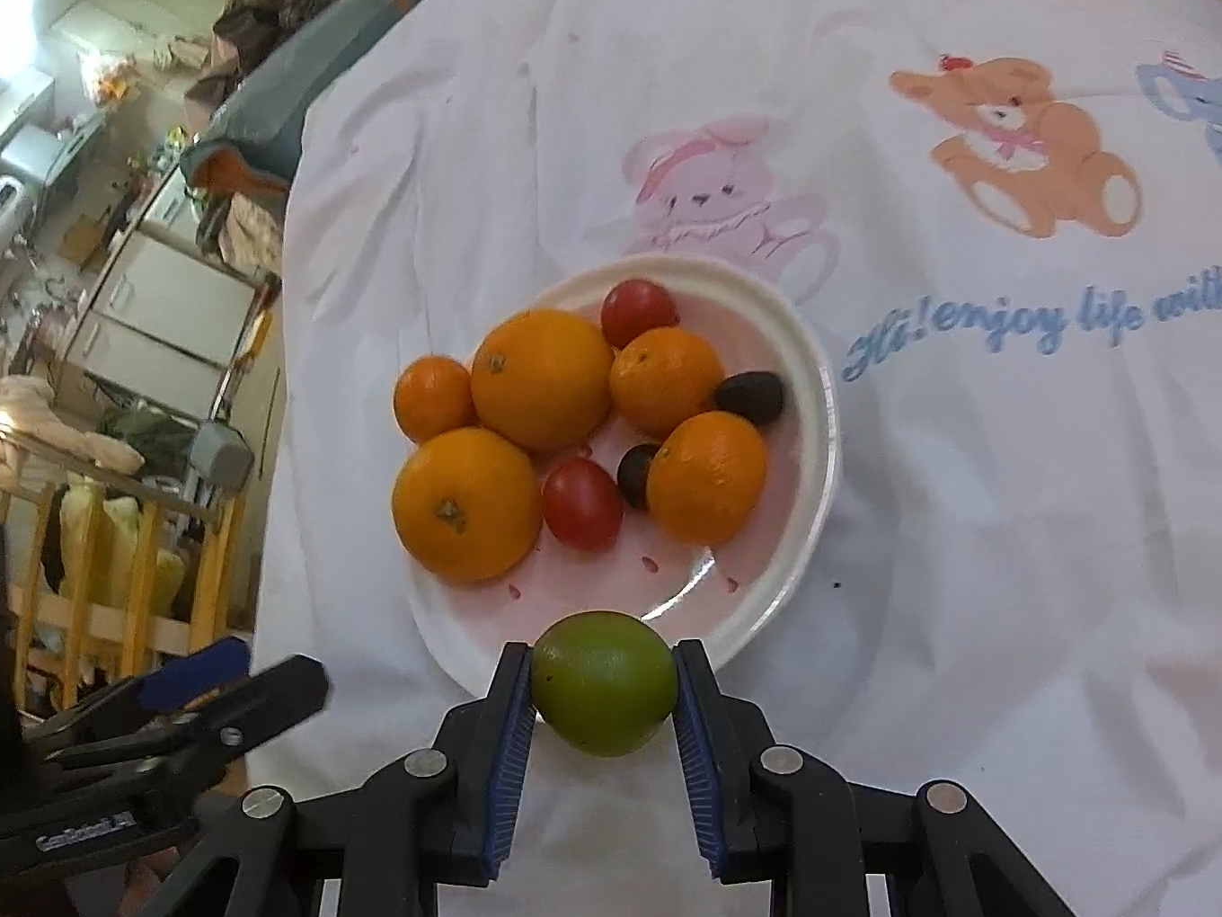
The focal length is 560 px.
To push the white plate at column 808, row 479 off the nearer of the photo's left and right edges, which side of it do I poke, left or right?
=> left
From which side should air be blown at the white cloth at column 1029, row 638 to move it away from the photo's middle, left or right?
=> left
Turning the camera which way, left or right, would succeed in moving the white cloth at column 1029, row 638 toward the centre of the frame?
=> right
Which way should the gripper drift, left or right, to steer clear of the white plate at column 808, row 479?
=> left
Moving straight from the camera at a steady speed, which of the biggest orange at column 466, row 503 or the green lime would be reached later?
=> the biggest orange
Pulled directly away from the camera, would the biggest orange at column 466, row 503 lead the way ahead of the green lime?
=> yes
